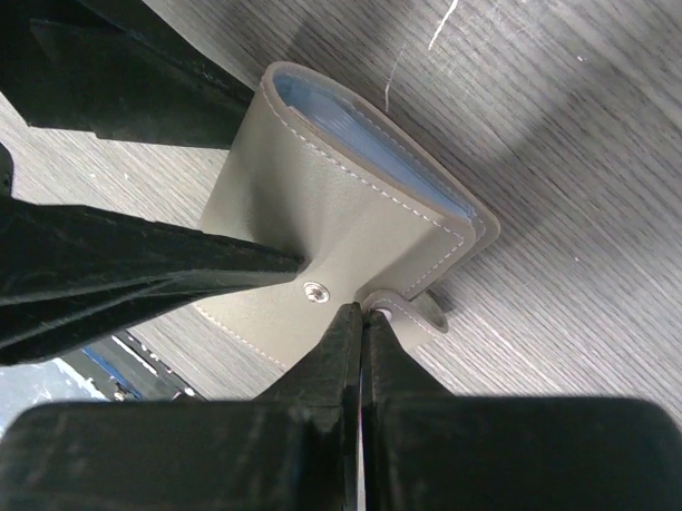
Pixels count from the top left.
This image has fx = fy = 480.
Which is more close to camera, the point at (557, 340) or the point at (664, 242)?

Should be the point at (664, 242).

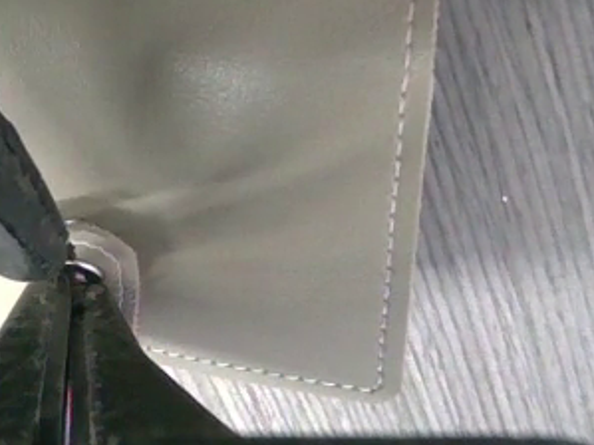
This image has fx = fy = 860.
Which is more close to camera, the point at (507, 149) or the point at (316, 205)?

Should be the point at (316, 205).

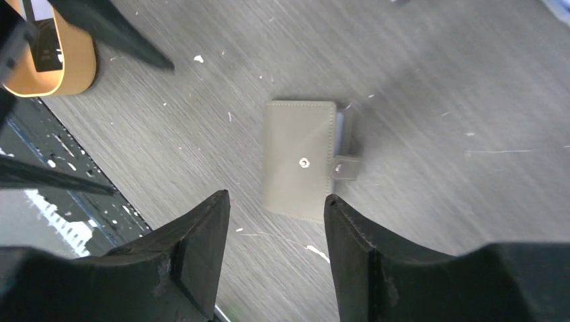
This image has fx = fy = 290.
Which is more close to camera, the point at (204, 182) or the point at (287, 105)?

Should be the point at (287, 105).

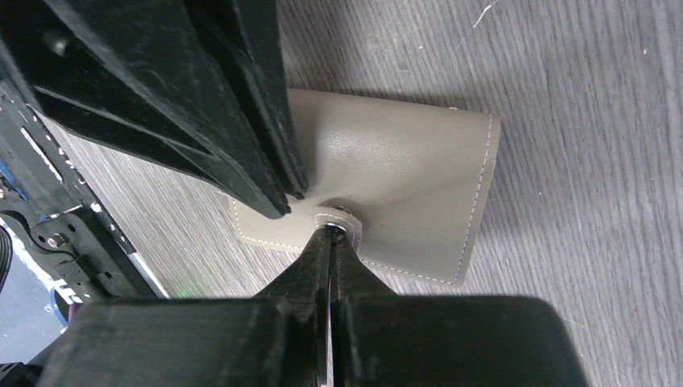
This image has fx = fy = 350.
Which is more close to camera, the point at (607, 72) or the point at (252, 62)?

Should be the point at (252, 62).

